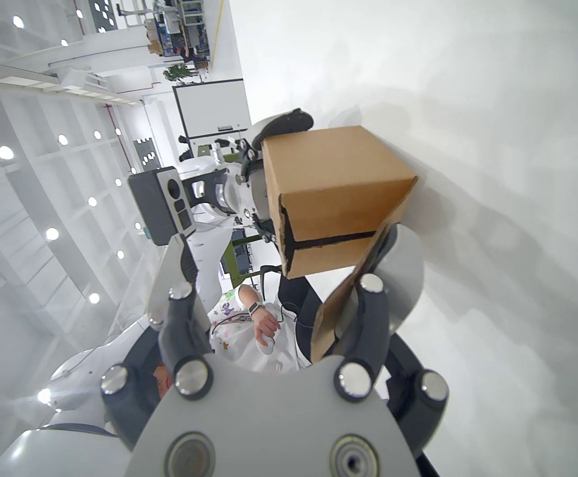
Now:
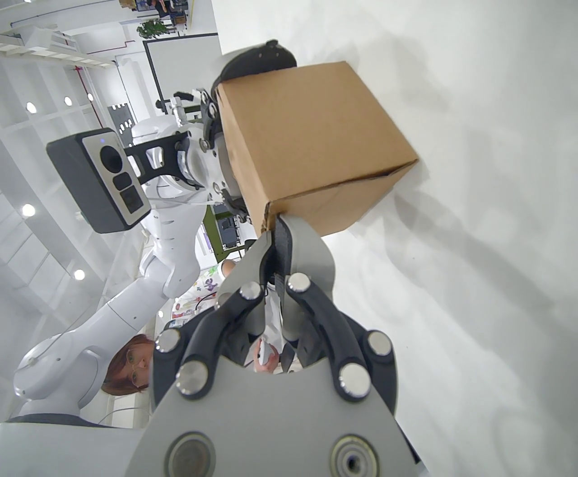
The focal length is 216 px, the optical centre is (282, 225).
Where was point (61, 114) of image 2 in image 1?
[90, 146]
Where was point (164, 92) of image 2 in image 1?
[190, 131]
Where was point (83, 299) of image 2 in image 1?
[96, 323]
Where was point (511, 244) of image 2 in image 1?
[479, 254]
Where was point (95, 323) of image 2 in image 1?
[124, 339]
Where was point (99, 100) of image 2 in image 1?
[126, 134]
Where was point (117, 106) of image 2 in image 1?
[142, 140]
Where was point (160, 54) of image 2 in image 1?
[187, 97]
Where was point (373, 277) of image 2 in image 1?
hidden
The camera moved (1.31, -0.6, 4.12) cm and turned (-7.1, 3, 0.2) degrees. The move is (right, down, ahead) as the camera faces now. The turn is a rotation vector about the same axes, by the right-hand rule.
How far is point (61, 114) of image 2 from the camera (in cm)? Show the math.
Same point in image 1: (90, 146)
Lens distortion: too large to triangulate
Estimated depth ≈ 434.6 cm
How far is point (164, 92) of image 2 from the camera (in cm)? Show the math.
Same point in image 1: (190, 131)
Lens distortion: small
Without the rotation = (190, 131) rotated by (7.1, -3, -0.2) degrees = (169, 95)
Parallax in x = 169 - 164 = 5 px, too small to triangulate
Estimated depth ≈ 124.5 cm
